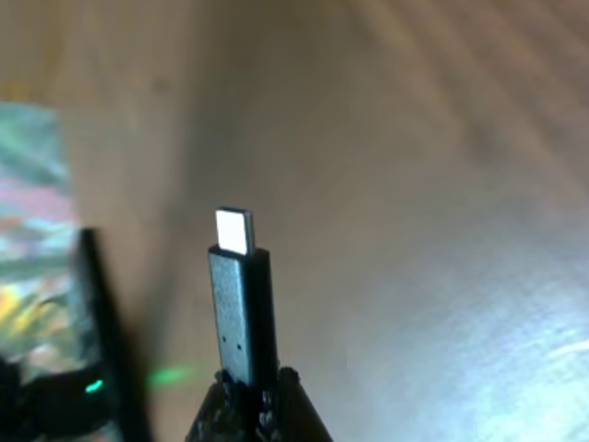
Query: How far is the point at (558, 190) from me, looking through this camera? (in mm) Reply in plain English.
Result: The point at (558, 190) has a depth from the camera of 165 millimeters.
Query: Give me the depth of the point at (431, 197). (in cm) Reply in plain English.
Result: The depth of the point at (431, 197) is 20.3 centimeters.
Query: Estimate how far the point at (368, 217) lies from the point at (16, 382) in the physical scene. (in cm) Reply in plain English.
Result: The point at (16, 382) and the point at (368, 217) sit about 35.7 centimeters from each other.
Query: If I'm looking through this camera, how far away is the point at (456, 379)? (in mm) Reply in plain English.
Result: The camera is separated from the point at (456, 379) by 193 millimeters.
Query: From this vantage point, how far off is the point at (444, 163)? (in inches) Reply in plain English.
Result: In this image, the depth of the point at (444, 163) is roughly 7.8 inches.
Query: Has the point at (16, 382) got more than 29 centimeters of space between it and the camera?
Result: Yes
